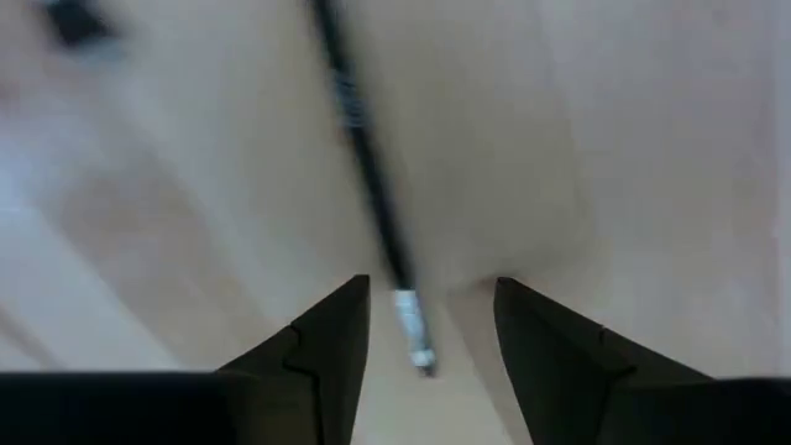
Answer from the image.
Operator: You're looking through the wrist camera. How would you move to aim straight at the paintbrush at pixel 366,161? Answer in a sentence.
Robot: Lining the jaws up with the paintbrush at pixel 366,161 requires a translation of 1.8 cm to the left and 3.6 cm up.
